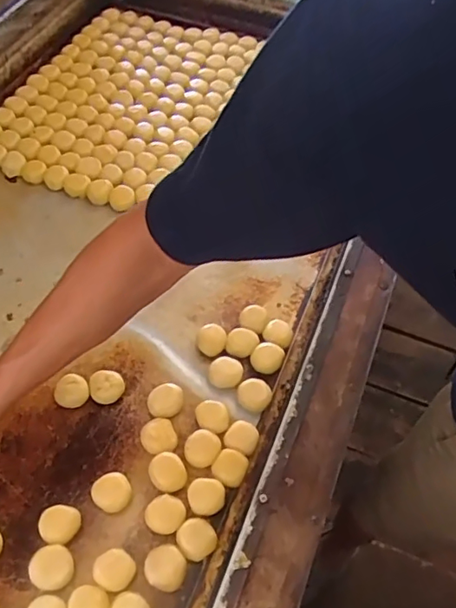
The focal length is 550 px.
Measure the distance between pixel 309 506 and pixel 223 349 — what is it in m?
0.222

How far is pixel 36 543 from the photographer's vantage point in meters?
0.535

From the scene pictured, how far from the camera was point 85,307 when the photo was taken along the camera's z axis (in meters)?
0.443

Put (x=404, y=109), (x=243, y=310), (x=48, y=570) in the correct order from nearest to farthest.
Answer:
(x=404, y=109) → (x=48, y=570) → (x=243, y=310)

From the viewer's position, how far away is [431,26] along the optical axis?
0.897ft

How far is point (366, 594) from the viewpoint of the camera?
1228 millimetres

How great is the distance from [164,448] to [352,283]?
11.46 inches

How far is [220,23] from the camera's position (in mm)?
1031

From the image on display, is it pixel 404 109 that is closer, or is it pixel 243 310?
pixel 404 109

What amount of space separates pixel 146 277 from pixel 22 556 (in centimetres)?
31.5

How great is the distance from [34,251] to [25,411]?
251 mm

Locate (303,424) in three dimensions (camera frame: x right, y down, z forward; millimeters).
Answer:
(75, 121, 553)

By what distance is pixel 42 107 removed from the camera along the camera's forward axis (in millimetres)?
903

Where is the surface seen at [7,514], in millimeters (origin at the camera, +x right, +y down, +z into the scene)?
(-229, 219, 548)

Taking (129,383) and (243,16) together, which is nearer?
(129,383)

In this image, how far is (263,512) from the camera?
499 mm

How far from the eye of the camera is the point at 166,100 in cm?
93.3

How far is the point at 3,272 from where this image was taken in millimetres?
729

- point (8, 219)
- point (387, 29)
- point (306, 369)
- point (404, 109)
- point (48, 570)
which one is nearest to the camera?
point (387, 29)

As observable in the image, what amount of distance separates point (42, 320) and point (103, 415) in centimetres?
19.8

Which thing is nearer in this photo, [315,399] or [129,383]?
[315,399]

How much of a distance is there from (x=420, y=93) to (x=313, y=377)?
339 mm

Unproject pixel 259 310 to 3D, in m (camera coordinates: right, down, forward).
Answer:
(0.039, 0.008, 0.701)
